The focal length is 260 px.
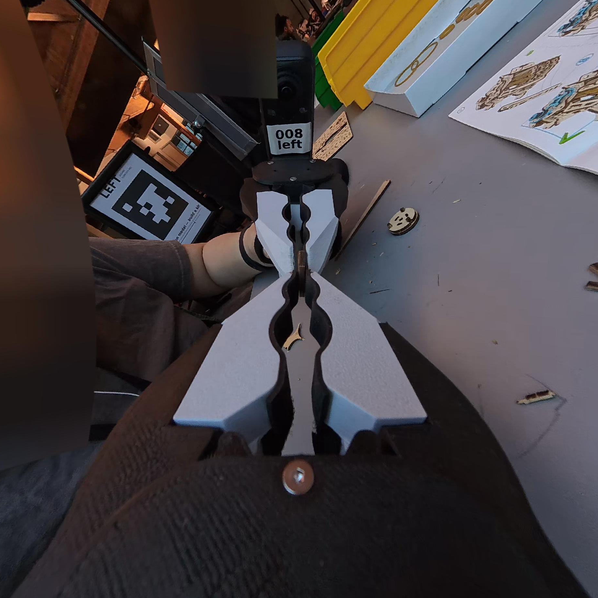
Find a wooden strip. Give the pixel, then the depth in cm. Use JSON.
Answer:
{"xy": [365, 215], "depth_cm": 27.4}

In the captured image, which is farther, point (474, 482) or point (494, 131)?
point (494, 131)

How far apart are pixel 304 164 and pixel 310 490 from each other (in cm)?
25.4

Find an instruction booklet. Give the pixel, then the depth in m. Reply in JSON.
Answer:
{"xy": [565, 84], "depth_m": 0.168}

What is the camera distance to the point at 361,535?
0.04 metres

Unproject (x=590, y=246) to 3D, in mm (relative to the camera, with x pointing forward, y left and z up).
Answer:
(119, -135, 24)

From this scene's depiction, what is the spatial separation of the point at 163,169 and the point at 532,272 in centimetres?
94.6

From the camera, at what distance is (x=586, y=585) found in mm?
79

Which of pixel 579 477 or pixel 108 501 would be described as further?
pixel 579 477

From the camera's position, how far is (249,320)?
0.10 meters

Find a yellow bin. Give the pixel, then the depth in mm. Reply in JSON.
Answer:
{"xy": [379, 44], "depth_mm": 395}

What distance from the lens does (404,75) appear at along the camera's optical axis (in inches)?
15.82

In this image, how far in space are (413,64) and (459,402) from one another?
1.724ft

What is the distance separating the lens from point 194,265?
17.30 inches

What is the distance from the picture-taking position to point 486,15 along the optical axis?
0.25 m

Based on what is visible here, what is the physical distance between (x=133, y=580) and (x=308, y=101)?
0.26 m

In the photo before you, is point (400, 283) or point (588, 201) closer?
point (588, 201)

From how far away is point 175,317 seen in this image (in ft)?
1.29

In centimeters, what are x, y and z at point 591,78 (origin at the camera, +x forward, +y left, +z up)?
(15.5, -17.8, 13.4)

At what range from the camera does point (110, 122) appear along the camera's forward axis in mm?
4672
